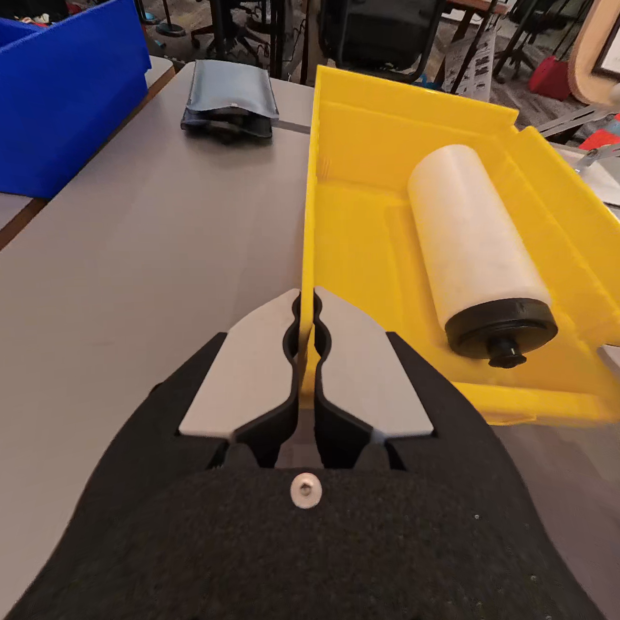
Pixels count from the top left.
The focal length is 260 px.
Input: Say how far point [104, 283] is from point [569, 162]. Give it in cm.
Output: About 72 cm
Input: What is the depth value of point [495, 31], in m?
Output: About 1.59 m
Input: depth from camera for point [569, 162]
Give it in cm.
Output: About 47 cm
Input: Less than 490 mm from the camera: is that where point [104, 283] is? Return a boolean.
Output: True
